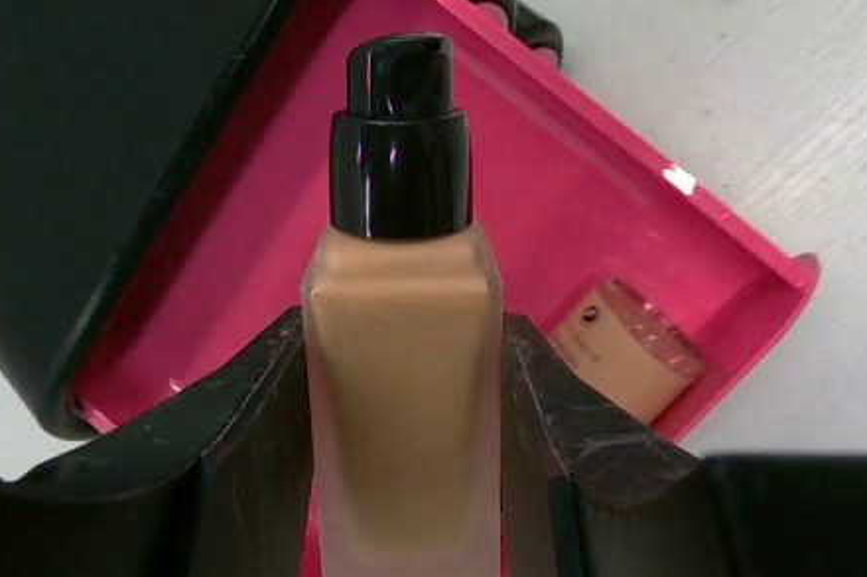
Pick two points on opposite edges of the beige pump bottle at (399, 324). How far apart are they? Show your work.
Actual size ≈ 3.3 cm
Endpoints: (304, 324), (501, 324)
Size in the image = 501 - 304 = 197 px
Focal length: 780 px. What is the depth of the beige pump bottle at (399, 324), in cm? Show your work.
Distance from the camera = focal length · actual size / size in the image = 780 · 3.3 / 197 = 13.1 cm
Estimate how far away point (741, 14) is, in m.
0.31
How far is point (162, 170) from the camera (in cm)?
20.4
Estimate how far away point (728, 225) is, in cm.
19.3
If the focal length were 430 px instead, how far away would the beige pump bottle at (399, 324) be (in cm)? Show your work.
Distance from the camera = focal length · actual size / size in the image = 430 · 3.3 / 197 = 7.2 cm
